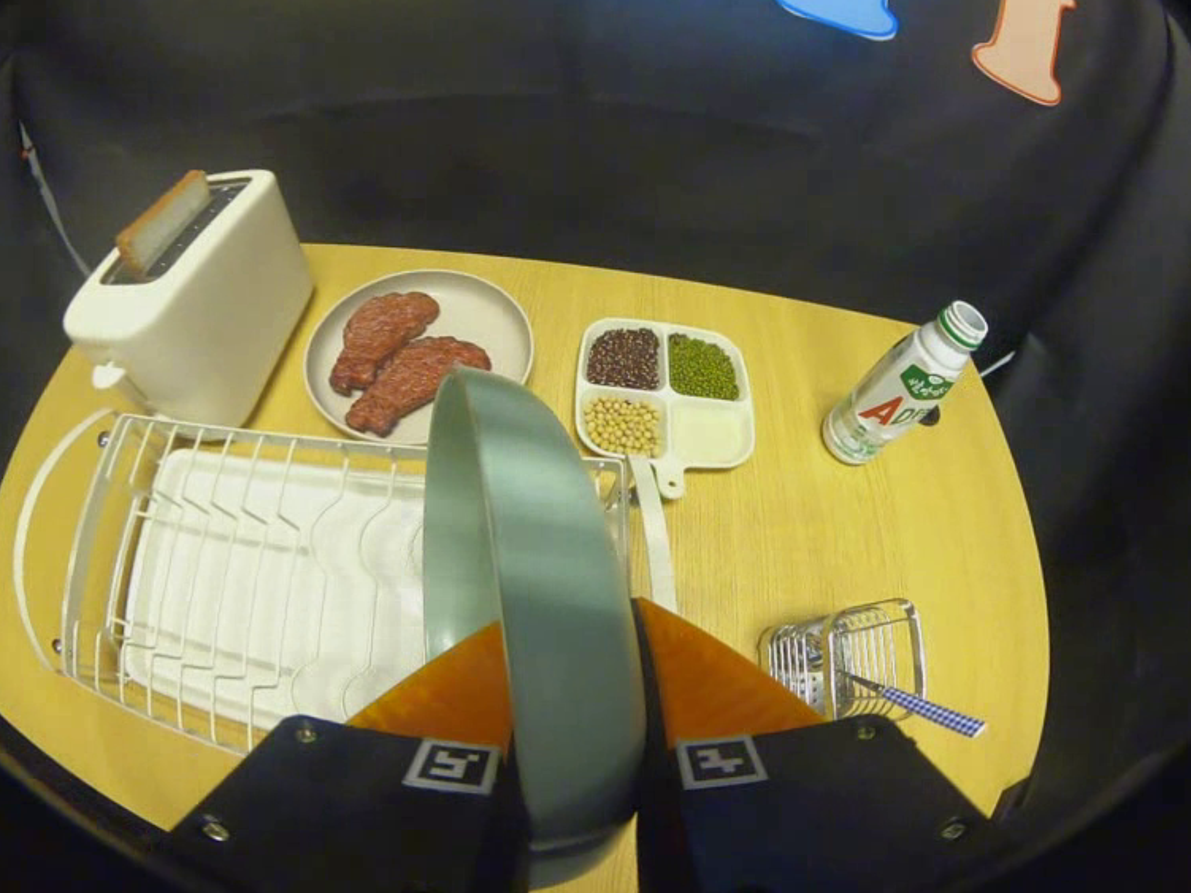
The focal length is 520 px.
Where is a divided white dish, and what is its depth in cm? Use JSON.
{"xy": [665, 394], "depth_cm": 44.1}
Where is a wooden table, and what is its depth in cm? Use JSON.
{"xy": [833, 528], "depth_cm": 40.3}
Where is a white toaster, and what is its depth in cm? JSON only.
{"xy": [191, 298], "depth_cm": 26.6}
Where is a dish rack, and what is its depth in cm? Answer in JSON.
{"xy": [230, 576], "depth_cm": 28.5}
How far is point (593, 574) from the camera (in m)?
0.094
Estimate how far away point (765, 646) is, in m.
0.324
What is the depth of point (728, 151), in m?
0.503
